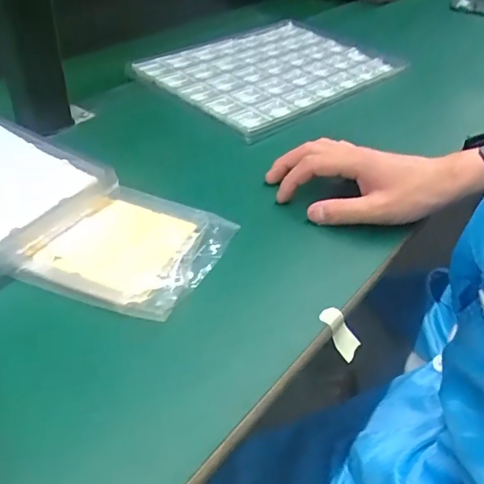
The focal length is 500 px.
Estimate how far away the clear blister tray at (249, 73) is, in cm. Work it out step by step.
Endpoints: (129, 72), (403, 65)
Real span ≈ 36.2 cm
Apparent span = √((403 - 129)² + (72 - 65)²) = 274 px
Distance from the camera = focal length · real span / apparent span = 500 · 36.2 / 274 = 66.1 cm
